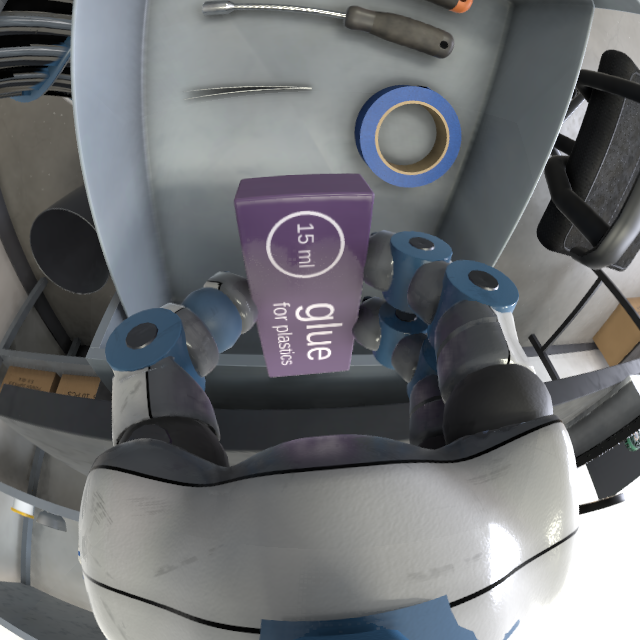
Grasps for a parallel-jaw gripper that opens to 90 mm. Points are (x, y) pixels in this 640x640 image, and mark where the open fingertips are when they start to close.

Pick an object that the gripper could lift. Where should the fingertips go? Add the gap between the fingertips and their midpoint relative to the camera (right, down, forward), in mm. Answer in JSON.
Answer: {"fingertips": [[417, 116], [436, 84]], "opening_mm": 43, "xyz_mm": [110, -225, 225]}

